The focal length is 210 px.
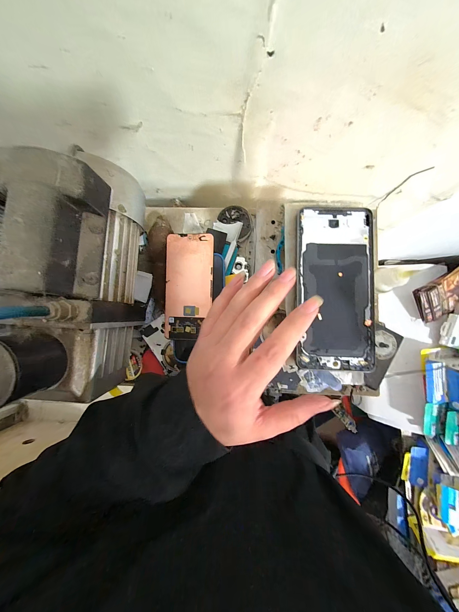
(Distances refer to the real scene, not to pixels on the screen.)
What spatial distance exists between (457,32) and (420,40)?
0.029 meters

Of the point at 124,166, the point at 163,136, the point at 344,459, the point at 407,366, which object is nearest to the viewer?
the point at 163,136

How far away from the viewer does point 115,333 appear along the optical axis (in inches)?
9.79

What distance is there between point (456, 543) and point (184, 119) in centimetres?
131.2

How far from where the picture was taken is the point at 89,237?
0.221m

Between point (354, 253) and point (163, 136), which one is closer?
point (354, 253)

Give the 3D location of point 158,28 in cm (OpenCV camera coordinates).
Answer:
(-6.4, -25.0, 18.6)

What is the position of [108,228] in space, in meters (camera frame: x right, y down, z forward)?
(-0.141, -0.090, 0.241)

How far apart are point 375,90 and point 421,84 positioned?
46 mm

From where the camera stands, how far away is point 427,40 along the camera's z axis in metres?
0.189

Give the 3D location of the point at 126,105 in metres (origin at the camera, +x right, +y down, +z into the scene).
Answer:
(-0.126, -0.244, 0.253)

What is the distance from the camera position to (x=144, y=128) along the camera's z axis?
28.1 centimetres

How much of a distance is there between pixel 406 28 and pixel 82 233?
1.156 feet

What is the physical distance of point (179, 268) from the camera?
316 mm

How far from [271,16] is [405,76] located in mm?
152

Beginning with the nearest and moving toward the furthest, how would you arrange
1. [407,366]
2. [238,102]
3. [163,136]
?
[238,102] < [163,136] < [407,366]

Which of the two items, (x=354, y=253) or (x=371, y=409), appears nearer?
(x=354, y=253)

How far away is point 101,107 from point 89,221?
159 millimetres

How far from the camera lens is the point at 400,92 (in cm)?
23.0

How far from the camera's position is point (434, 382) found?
0.643 meters

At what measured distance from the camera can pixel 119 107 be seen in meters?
0.254

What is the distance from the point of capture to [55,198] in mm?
187

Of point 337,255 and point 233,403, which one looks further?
point 337,255
